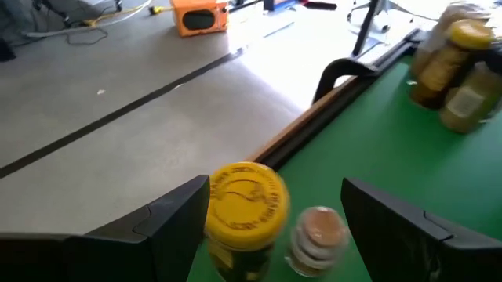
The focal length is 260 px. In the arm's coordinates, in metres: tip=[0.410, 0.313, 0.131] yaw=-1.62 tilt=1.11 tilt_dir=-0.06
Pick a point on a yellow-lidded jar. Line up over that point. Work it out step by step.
Yellow-lidded jar: at (245, 215)
Spot straight below the gripper: (271, 220)
Gap right in the image ≈ -0.014 m
Gap up in the image ≈ 0.001 m
Image right, in the arm's axes = (cos(yaw), sin(yaw)) = (cos(-1.62), sin(-1.62)) = (-0.049, -0.999)
Image up, in the arm's axes = (-sin(yaw), cos(yaw)) = (0.999, -0.049)
Move = gap right × image right + gap up × image up = -0.014 × (-0.049, -0.999) + 0.001 × (0.999, -0.049) = (0.002, 0.014) m
Target = tip + move = (0.410, 0.313) + (0.002, 0.014) = (0.412, 0.327) m
Length of the move = √(0.002² + 0.014²) = 0.014 m
Lined up before the move (within 0.02 m)? 0.014 < 0.02, so yes
